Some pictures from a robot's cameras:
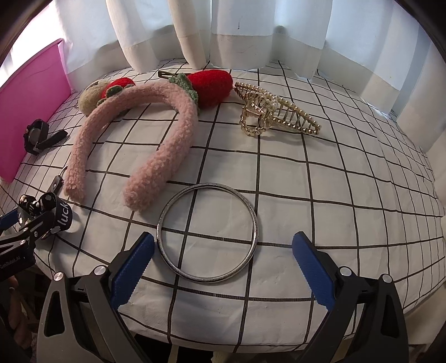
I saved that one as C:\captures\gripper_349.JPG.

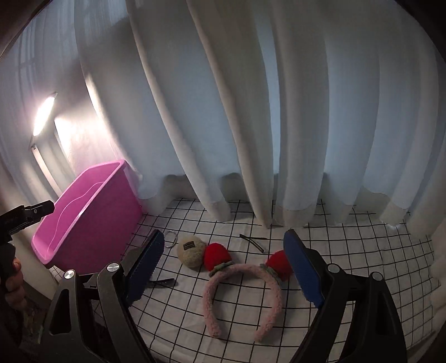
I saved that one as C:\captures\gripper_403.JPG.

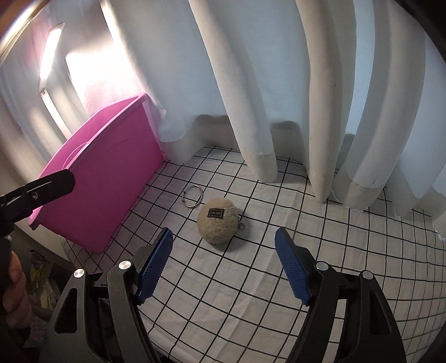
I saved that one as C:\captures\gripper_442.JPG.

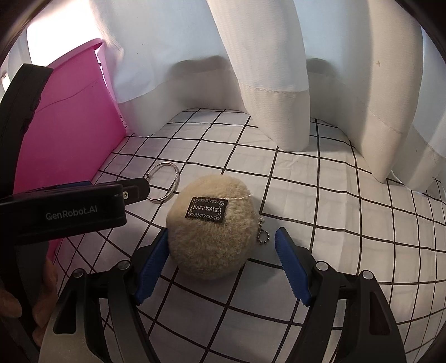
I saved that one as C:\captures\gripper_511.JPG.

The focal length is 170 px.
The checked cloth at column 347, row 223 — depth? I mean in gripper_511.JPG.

Estimated at 11.0 cm.

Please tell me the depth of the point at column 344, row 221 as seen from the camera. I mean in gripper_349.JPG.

Looks like 11.8 cm.

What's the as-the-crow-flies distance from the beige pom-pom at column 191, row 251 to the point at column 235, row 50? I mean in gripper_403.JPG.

Around 36.9 cm, point to point.

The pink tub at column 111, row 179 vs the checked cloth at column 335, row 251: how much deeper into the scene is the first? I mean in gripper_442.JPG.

Close to 8.1 cm.

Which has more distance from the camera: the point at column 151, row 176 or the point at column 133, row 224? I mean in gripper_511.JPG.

The farther one is the point at column 151, row 176.

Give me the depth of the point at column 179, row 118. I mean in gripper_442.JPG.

About 33.5 cm from the camera.

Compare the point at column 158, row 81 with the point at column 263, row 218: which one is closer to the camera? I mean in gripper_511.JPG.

The point at column 263, row 218 is closer to the camera.

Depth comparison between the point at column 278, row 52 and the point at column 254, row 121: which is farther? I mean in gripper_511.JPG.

Farther: the point at column 254, row 121

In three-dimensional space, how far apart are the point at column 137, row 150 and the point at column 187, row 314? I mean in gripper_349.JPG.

About 14.9 cm.

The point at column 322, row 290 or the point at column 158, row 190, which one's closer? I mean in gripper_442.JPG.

It's the point at column 322, row 290.

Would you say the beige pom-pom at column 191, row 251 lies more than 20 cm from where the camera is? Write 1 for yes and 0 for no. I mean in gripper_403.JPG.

1

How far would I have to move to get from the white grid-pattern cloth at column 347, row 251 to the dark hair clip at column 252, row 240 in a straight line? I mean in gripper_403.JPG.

22.9 cm

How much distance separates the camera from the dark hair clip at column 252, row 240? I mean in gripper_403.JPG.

Looks like 37.5 cm.

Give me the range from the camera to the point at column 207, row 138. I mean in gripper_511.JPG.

The depth is 19.9 cm.

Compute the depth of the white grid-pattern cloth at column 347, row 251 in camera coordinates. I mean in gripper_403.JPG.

I'd say 29.0 cm.

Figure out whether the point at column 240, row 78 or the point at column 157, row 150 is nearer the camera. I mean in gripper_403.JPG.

The point at column 240, row 78 is the nearer one.

